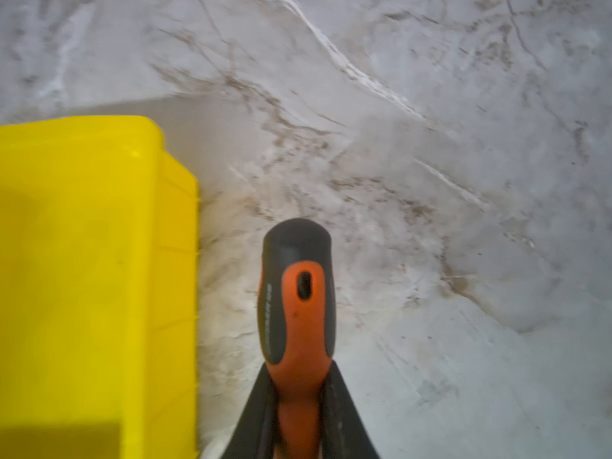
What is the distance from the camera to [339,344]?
19.7 cm

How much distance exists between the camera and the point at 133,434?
124 mm

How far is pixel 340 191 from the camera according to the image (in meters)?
0.22

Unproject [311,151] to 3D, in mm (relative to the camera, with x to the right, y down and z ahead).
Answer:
(4, -63, 223)

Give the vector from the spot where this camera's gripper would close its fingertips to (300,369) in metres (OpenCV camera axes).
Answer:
(0.002, -0.014, -0.025)

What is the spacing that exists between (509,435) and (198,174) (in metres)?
0.30

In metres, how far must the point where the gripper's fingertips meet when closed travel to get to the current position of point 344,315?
0.11

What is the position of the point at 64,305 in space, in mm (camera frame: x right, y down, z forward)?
(-198, 58, 206)

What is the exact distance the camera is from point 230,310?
0.20 m

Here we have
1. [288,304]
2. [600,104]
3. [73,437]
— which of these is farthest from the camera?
[600,104]

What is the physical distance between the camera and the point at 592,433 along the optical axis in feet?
0.60

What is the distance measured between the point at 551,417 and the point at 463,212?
0.472 feet

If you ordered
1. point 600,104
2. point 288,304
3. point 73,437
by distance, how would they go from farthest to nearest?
point 600,104 > point 73,437 > point 288,304

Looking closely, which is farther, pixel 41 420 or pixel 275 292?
pixel 41 420

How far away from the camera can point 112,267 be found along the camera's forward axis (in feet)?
0.69

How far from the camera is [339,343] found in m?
0.20

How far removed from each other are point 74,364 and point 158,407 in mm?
115

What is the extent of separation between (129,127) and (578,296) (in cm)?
32.7

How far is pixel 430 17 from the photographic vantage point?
0.24 metres

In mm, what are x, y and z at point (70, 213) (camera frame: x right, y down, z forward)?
(-204, -13, 218)

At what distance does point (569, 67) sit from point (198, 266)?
1.154 feet

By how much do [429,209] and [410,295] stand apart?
66mm

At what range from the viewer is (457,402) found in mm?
188

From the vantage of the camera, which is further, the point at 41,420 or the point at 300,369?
the point at 41,420

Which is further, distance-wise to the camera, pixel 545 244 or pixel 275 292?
pixel 545 244

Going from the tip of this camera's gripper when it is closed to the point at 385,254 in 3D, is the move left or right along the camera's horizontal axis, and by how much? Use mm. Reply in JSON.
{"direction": "right", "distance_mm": 66}

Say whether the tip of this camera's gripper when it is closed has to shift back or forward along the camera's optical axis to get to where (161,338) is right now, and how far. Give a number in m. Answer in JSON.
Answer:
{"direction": "forward", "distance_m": 0.058}
